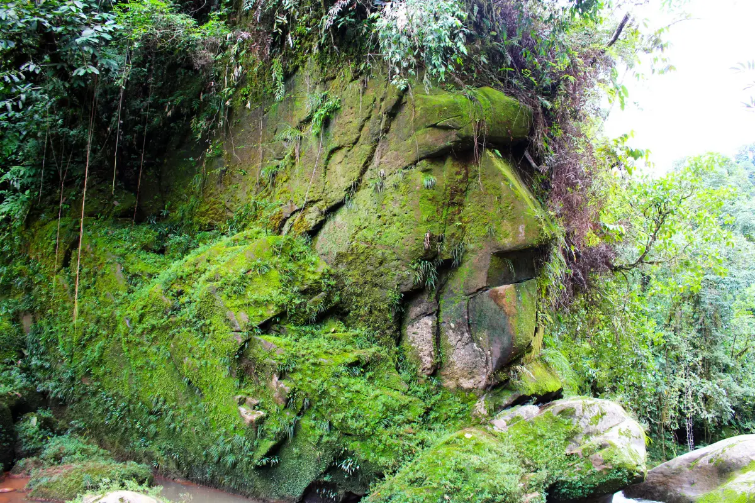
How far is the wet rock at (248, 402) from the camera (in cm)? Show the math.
Edge pixels: (233, 397), (258, 404)
True span: about 30.2 cm
Apparent span = sqrt((258 - 233)^2 + (404 - 397)^2) = 26 px
Focal length: about 430 px
Distance from the camera = focal length * true span / apparent span = 430 * 30.2 / 26 = 499.5 cm
